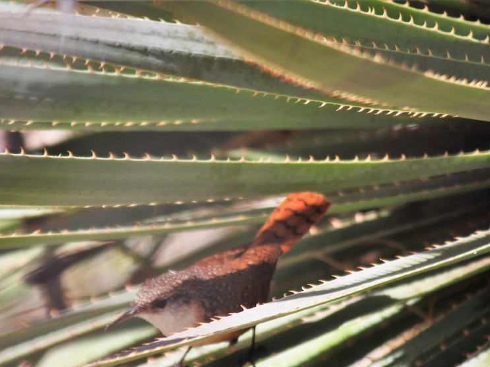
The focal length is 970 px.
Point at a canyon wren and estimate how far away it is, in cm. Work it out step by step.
Position in the image: (225, 278)
Edge pixels: (105, 329), (328, 202)
Apparent size = sqrt((328 - 105)^2 + (329 - 202)^2) = 257 px
True size ≈ 12.5 cm
Distance = focal length * true size / apparent size = 970 * 12.5 / 257 = 47.2 cm
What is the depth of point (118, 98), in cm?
41.8
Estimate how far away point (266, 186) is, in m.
0.46
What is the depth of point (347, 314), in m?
0.50
